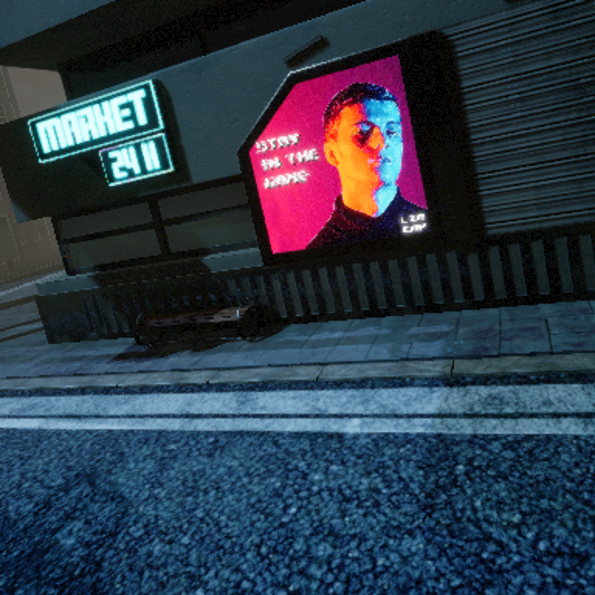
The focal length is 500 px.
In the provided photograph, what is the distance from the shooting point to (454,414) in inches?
150

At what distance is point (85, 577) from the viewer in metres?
3.15

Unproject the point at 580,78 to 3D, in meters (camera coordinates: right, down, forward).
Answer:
(2.67, -2.08, 4.36)

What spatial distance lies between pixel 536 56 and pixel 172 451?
4.84 meters

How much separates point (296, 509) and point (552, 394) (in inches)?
79.7

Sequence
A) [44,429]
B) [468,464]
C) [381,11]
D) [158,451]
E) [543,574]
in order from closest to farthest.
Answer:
1. [543,574]
2. [468,464]
3. [158,451]
4. [381,11]
5. [44,429]

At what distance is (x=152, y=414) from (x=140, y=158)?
3.33 m

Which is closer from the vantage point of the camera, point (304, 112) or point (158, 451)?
point (158, 451)

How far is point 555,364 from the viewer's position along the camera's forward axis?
13.4 ft

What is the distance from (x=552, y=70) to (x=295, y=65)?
8.81 ft

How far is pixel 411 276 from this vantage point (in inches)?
223

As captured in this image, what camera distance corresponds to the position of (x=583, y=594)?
2.31m

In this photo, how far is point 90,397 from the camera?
5.89 meters

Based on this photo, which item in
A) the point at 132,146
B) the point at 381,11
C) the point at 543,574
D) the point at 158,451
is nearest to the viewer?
the point at 543,574

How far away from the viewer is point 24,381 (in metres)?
6.82

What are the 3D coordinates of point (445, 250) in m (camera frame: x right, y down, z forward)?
(1.63, -0.55, 5.41)

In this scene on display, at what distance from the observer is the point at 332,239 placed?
5.91m

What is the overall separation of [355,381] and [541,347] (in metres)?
1.65

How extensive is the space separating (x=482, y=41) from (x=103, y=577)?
17.2 ft

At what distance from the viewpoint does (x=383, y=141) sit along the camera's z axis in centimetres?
529

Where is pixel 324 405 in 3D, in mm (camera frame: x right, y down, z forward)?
(233, 875, 4395)

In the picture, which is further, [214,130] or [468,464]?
[214,130]

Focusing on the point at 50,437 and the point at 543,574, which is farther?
the point at 50,437
